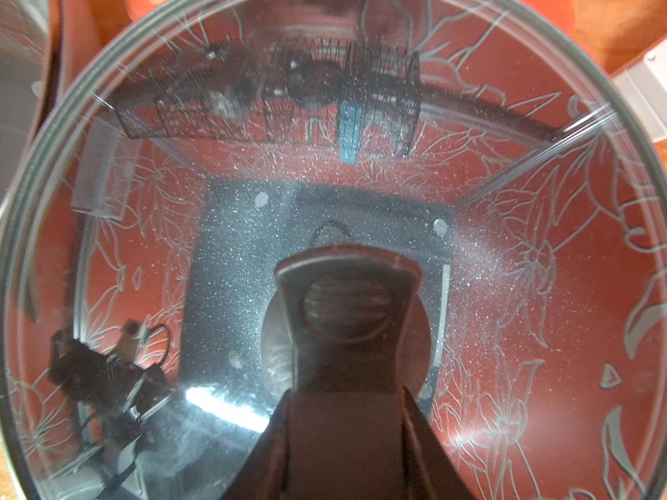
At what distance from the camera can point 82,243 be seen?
151 millimetres

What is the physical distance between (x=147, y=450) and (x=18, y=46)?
0.269 metres

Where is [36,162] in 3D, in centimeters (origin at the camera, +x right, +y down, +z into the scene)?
(-13.7, -3.8, 13.6)

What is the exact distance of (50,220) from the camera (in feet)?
0.468

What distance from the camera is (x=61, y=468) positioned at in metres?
0.133

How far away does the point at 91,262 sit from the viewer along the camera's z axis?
153 millimetres

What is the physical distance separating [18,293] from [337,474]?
0.164m

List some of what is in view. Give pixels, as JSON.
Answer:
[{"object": "black arched plastic lid handle", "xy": [347, 303]}]

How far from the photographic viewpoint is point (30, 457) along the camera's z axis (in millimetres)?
129

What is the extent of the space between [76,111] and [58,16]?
59 millimetres

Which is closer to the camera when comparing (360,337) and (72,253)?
(360,337)

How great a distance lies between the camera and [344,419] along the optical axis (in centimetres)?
7.3

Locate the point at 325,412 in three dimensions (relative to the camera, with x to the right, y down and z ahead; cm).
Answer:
(-0.2, 3.9, 7.3)

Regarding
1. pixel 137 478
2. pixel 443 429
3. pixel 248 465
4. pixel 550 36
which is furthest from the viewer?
pixel 443 429

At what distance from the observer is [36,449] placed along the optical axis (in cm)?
13.1

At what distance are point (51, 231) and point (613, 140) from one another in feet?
0.907

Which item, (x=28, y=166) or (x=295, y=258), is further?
(x=28, y=166)

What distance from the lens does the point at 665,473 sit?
119 mm
